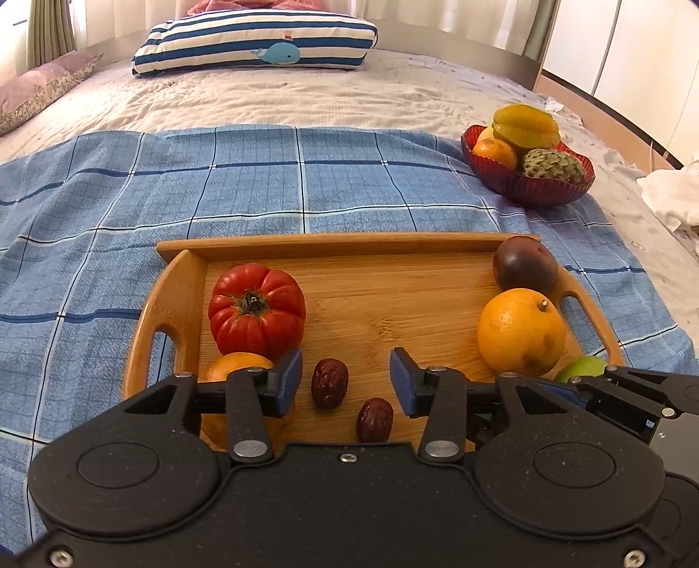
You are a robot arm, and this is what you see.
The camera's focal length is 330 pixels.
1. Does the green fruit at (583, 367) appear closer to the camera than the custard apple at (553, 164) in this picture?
Yes.
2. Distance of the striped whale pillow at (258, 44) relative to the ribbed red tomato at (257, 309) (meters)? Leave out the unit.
0.824
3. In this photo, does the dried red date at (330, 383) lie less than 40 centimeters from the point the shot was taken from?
Yes.
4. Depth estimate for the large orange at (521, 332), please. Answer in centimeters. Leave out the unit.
18.4
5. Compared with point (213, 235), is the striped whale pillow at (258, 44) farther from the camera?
Yes.
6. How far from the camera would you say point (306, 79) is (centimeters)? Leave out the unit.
66.8
